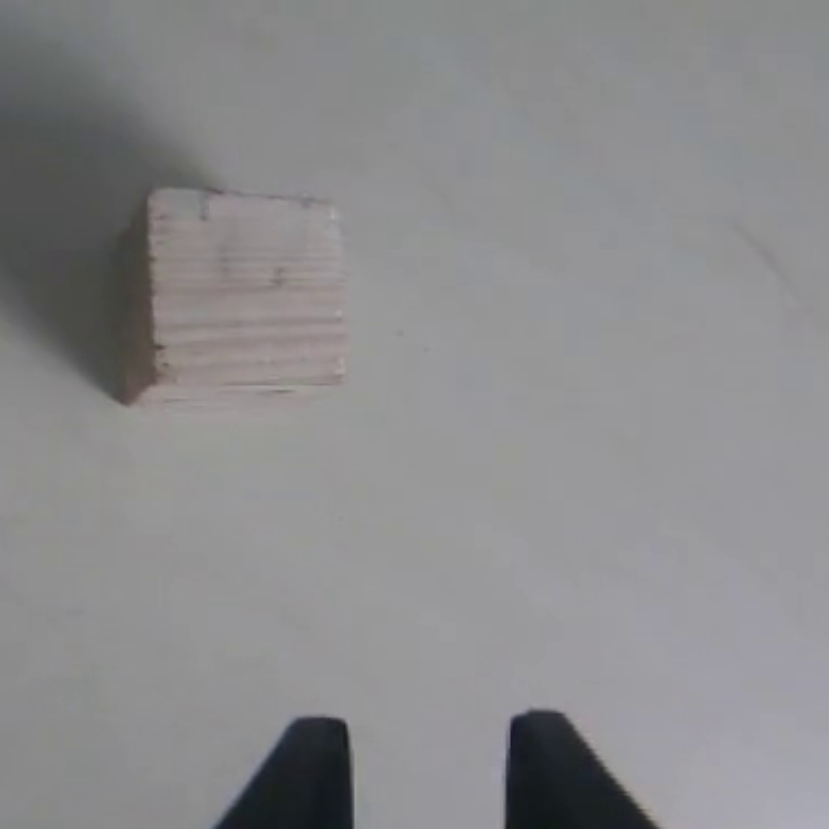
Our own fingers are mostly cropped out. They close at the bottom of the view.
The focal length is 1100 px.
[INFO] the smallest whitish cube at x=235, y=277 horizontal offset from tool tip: left 4.6 cm
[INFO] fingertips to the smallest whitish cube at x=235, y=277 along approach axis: 18.4 cm
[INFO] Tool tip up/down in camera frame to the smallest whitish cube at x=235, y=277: up
